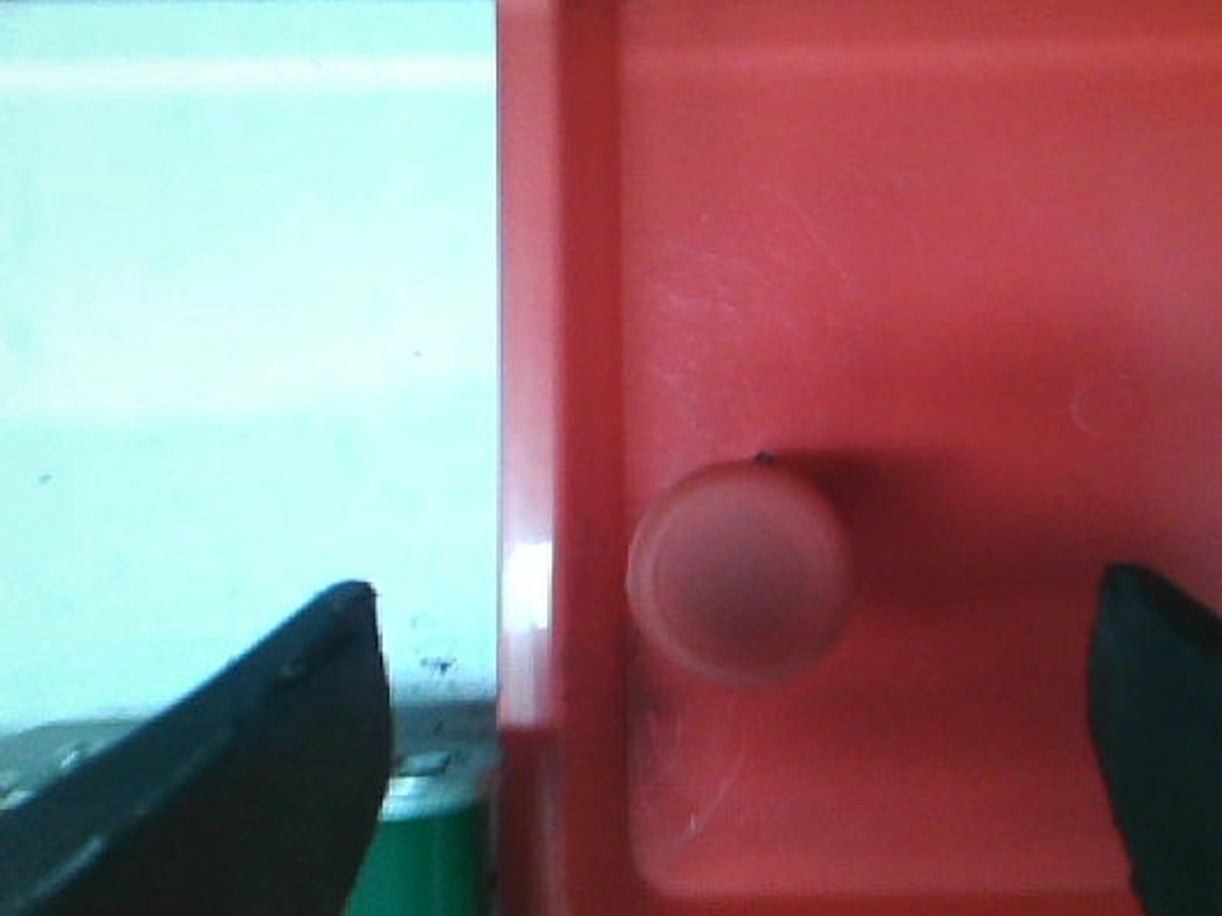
the red button aperture needed: 0.036 m
which nearer the red button or the red tray: the red button
